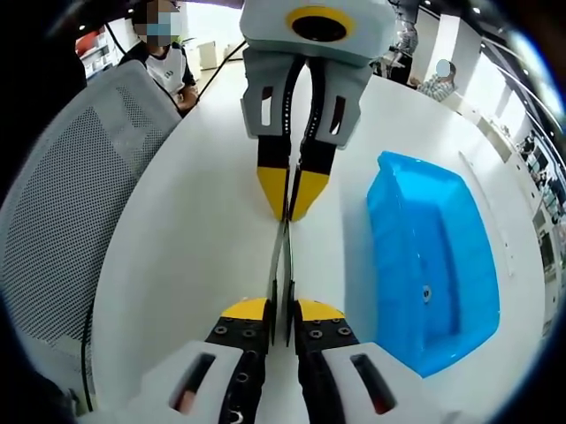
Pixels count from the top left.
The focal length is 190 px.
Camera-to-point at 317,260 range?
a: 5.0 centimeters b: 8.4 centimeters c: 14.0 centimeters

c

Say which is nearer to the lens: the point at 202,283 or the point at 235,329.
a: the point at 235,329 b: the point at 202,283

a

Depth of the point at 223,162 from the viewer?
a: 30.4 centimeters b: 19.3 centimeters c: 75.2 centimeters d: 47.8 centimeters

b

